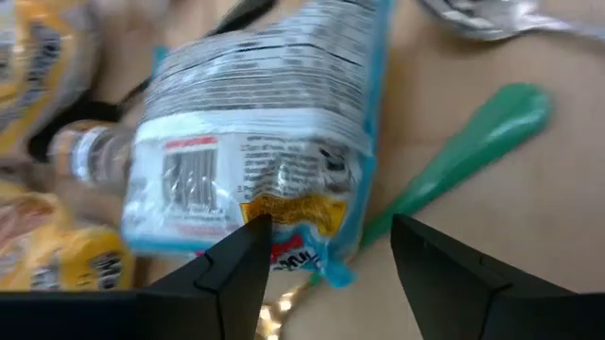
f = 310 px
If someone named the wrong side of the packet at [256, 152] for the green spoon handle at [463, 152] from the camera's view, which side would the error say: right or left? left
A sideways reach starts at the green spoon handle at [463, 152] and ends at the packet at [256, 152]. Which image direction is that, left or right? left
